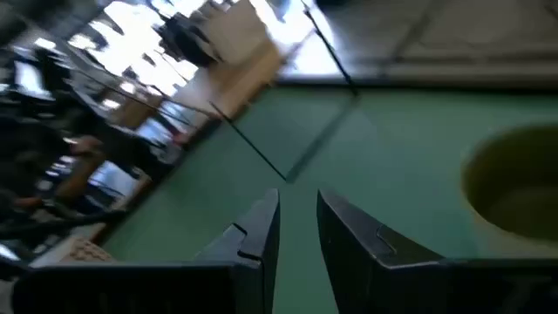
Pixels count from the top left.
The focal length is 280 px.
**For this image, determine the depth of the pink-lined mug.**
I can't see the pink-lined mug here.

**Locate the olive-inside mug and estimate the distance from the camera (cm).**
x=513, y=183, 24.3 cm

